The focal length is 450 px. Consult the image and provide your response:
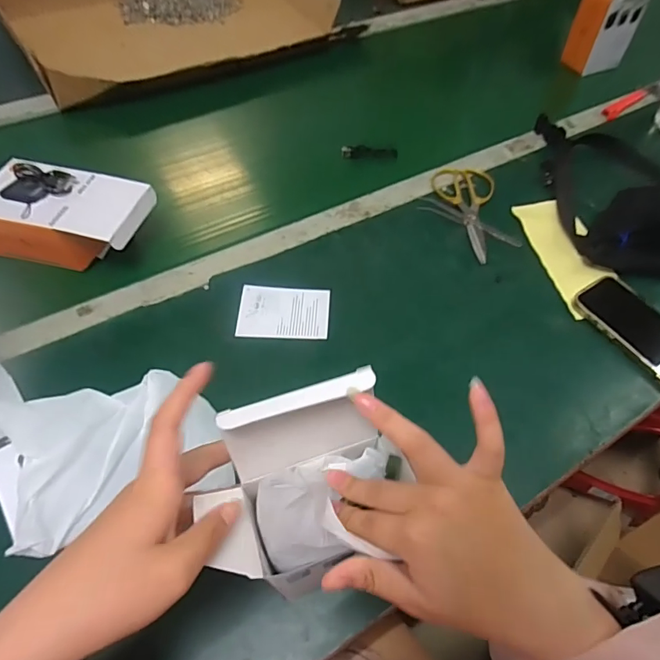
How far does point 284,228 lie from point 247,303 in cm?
12.8

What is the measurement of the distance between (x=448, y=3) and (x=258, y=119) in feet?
1.55

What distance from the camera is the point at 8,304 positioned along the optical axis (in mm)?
575

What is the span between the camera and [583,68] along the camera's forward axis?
0.84 metres

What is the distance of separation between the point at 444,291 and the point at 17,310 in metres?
0.51

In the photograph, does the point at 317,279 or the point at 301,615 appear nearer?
the point at 301,615

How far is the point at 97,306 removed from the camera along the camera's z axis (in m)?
0.52

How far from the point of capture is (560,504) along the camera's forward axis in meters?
0.97

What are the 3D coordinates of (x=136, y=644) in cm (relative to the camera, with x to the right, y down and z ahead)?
(-13.0, 21.5, 29.8)

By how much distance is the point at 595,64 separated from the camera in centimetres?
84.1

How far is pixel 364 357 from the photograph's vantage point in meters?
0.46

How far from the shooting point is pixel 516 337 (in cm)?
48.8

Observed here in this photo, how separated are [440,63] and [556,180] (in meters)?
0.53

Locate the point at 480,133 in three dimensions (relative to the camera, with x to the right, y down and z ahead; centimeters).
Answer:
(40.3, -50.9, 121.7)

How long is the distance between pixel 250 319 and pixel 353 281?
12.5 cm

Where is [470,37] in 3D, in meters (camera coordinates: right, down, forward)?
(0.315, -0.631, 1.036)

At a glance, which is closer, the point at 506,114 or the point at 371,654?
the point at 371,654

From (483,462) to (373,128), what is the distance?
3.097 ft

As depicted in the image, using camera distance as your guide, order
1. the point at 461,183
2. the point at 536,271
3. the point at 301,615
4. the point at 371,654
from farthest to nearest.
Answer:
the point at 461,183, the point at 536,271, the point at 371,654, the point at 301,615

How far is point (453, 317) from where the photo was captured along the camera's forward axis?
0.48 metres

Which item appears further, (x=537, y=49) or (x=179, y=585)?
(x=537, y=49)

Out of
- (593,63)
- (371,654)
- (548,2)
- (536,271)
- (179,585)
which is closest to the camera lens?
(179,585)

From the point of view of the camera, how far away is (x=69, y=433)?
382mm
